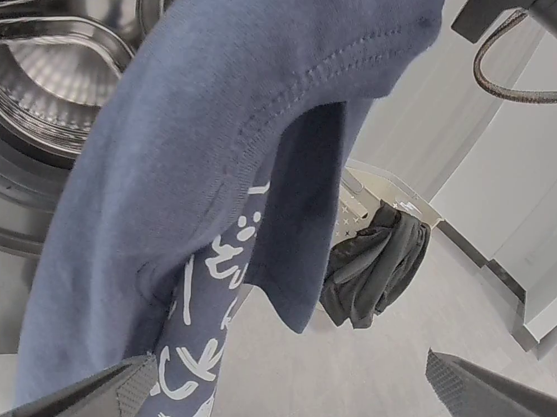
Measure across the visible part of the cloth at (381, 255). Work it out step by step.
True size: about 31.2 cm
Edge pixels: (327, 312), (417, 218)
Size in pixels = sqrt((417 - 327)^2 + (312 - 218)^2) = 130 px
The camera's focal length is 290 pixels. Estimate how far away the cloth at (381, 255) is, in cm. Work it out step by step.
Distance = focal length * true size / size in pixels = 290 * 31.2 / 130 = 69.6 cm
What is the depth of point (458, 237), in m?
2.150
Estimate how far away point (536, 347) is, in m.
1.319
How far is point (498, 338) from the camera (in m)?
1.253
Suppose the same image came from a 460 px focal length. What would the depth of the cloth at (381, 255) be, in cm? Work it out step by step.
Distance = focal length * true size / size in pixels = 460 * 31.2 / 130 = 110.4 cm
